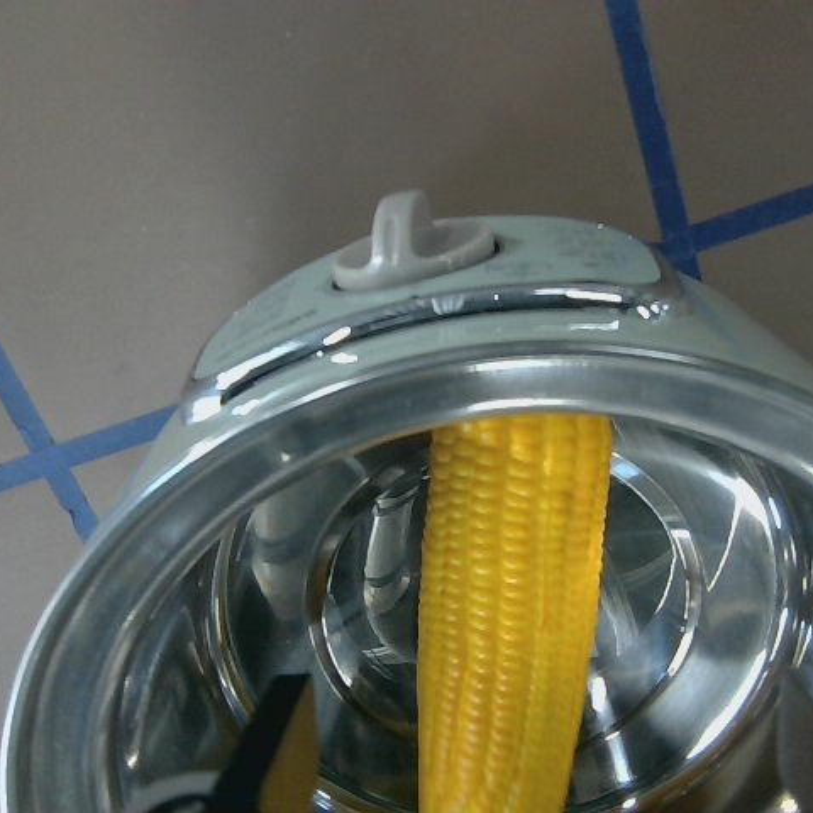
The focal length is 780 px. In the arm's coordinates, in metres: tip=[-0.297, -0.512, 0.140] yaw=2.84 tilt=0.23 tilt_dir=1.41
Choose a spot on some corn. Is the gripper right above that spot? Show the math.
Corn: at (519, 481)
Where the gripper would land: (521, 567)
Gap right in the picture ≈ 0.000 m
Gap up in the picture ≈ 0.025 m
Picture right, in the arm's axes = (cos(yaw), sin(yaw)) = (cos(2.84), sin(2.84)) = (-0.955, 0.297)
Picture up, in the arm's axes = (-sin(yaw), cos(yaw)) = (-0.297, -0.955)
Move = gap right × picture right + gap up × picture up = 0.000 × (-0.955, 0.297) + 0.025 × (-0.297, -0.955) = (-0.007, -0.024) m
Goal = tip + move = (-0.297, -0.512) + (-0.007, -0.024) = (-0.304, -0.536) m
Distance to move = √((-0.007)² + (-0.024)²) = 0.025 m
Lined up (within 0.02 m)? 0.025 ≥ 0.02, so no
